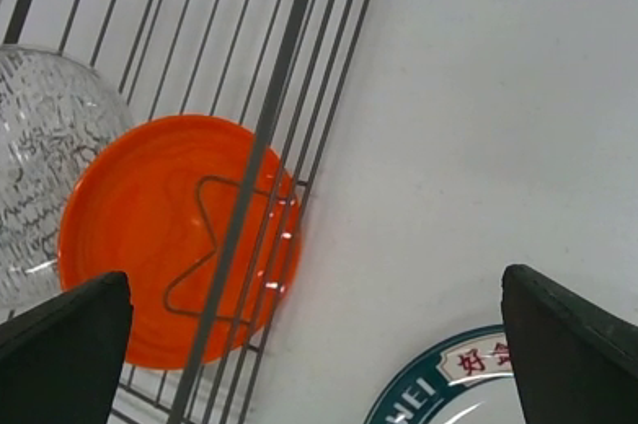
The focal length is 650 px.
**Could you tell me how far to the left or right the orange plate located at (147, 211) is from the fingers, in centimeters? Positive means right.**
-9.9

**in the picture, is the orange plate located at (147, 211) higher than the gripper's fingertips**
yes

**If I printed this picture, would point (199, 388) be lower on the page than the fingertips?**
yes

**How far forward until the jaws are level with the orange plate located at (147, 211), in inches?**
5.6

